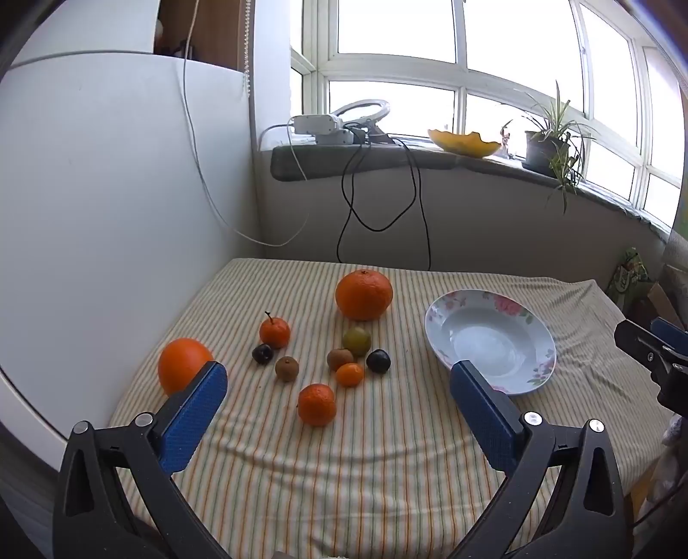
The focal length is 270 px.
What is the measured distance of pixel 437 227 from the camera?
1.895 feet

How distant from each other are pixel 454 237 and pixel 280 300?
0.437 m

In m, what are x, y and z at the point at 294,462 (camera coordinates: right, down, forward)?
(-0.037, 0.146, 0.183)

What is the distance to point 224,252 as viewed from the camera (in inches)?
18.74

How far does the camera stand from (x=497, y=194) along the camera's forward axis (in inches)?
20.09

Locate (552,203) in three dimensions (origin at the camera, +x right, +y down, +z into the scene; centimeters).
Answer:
(54.7, -21.2, 48.7)

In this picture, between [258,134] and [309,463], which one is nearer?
[309,463]

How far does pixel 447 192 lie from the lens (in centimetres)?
53.0

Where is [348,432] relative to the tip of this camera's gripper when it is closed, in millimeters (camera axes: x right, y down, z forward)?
(9, 96, 80)

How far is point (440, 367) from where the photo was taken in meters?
0.272

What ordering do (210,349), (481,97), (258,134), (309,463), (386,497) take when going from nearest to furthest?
(386,497) < (309,463) < (210,349) < (258,134) < (481,97)

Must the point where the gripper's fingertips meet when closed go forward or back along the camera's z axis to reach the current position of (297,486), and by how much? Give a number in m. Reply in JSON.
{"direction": "forward", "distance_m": 0.033}

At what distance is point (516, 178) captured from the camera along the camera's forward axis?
1.577ft

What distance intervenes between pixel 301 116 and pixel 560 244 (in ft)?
2.504

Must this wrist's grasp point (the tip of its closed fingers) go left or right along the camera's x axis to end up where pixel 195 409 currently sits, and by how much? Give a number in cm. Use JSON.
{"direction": "left", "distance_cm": 4.9}

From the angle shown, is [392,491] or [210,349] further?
[210,349]

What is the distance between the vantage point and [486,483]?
15.1 centimetres

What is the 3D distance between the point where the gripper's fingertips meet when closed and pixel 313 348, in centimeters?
17.9

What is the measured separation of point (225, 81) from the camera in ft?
1.178

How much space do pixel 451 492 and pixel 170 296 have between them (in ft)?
1.348

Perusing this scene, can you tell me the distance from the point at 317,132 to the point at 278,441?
1.960 ft

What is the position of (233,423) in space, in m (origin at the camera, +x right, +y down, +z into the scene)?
(-0.099, 0.129, 0.211)

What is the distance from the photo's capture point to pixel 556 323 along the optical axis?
312 mm

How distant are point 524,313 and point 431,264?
0.346 metres

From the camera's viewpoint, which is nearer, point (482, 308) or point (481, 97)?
point (482, 308)

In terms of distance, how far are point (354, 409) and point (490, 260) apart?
21.98 inches

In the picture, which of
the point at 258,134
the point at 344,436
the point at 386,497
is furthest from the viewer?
the point at 258,134
